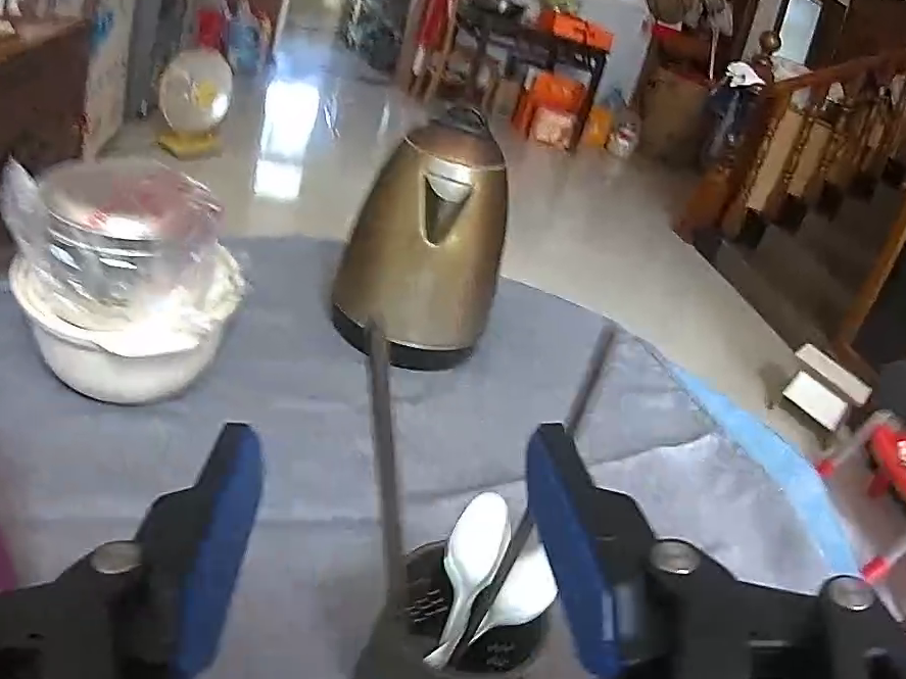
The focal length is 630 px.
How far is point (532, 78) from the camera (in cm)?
426.4
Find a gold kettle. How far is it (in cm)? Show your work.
Location: (421, 255)
Endpoints: (359, 213), (500, 257)
Size in pixels = √((500 − 359)² + (257 − 213)²) = 148 px
Physical size ≈ 13.6 cm
Depth = focal length × physical size ÷ size in pixels = 630 × 13.6 ÷ 148 = 57.9 cm
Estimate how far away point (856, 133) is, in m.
2.77
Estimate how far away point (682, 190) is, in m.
4.10
